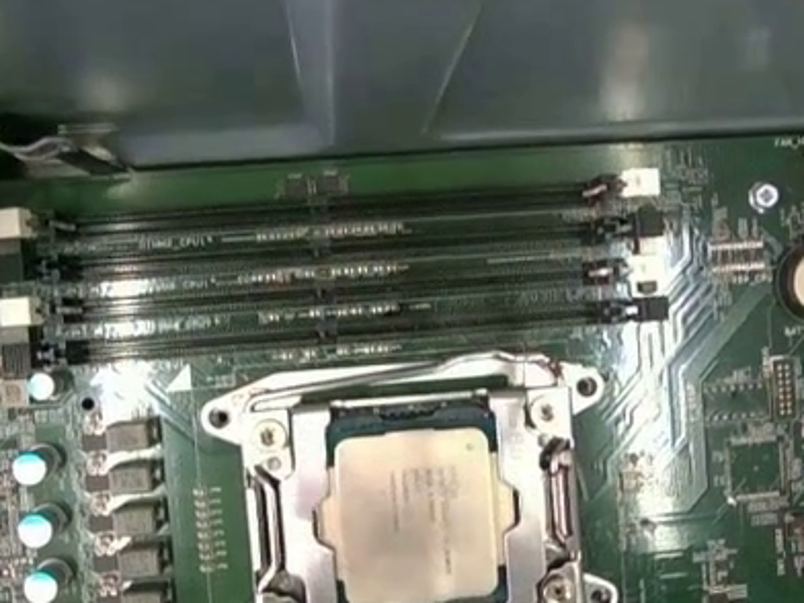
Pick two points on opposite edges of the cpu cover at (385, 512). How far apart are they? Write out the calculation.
Actual size ~ 8.2 cm
Edge pixels: (251, 524), (576, 495)
Size in pixels = sqrt((576 - 251)**2 + (524 - 495)**2) = 326 px
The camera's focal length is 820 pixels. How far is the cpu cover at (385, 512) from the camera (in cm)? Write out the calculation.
Depth = focal length * actual size / size in pixels = 820 * 8.2 / 326 = 20.6 cm
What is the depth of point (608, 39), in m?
0.139
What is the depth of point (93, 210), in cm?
19.9
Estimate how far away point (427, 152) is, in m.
0.207
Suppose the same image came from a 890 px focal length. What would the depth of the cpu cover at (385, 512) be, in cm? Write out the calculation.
Depth = focal length * actual size / size in pixels = 890 * 8.2 / 326 = 22.4 cm
